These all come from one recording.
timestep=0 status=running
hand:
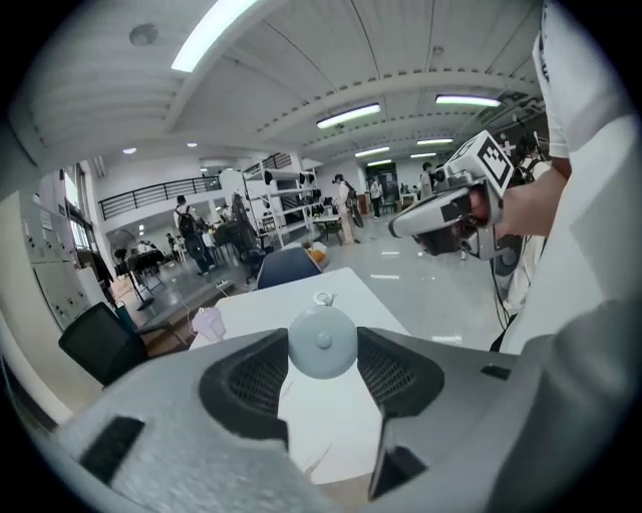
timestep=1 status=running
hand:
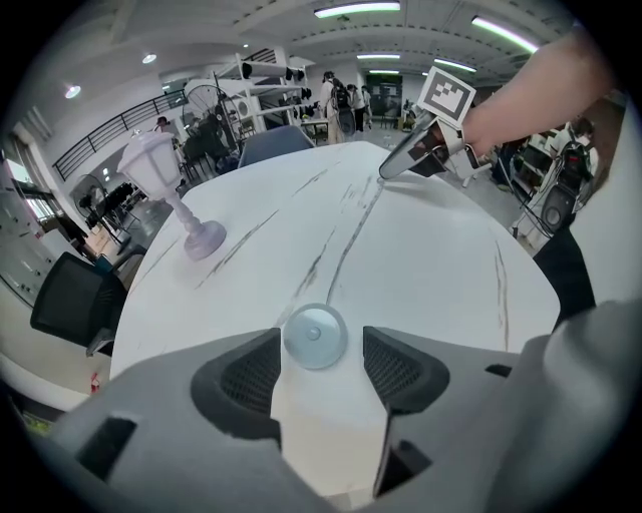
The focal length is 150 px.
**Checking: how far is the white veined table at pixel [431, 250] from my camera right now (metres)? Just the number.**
0.16

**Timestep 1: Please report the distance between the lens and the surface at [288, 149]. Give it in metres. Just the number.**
0.67

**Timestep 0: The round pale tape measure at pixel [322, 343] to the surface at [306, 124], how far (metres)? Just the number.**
4.05

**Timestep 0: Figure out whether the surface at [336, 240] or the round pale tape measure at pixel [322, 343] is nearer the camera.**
round pale tape measure at pixel [322, 343]

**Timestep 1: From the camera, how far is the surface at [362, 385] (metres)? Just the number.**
0.09

